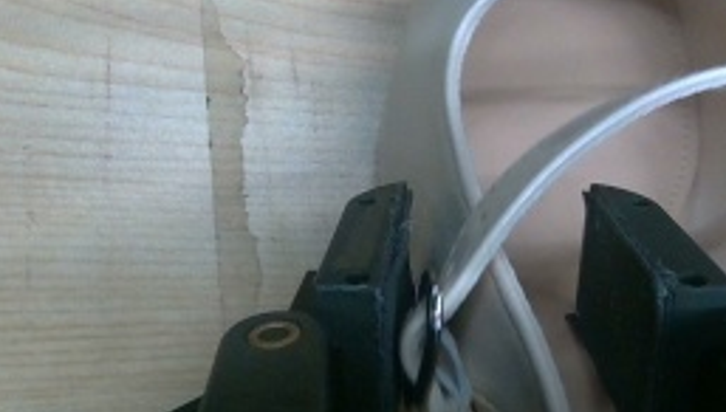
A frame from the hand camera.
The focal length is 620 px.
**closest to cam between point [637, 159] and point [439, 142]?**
That's point [439, 142].

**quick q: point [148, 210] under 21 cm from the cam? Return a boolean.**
True

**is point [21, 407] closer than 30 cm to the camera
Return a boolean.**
True

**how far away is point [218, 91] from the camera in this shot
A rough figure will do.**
Roughly 14 cm.

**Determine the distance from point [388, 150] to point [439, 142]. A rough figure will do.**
4 cm

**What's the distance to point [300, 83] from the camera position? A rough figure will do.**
About 15 cm.

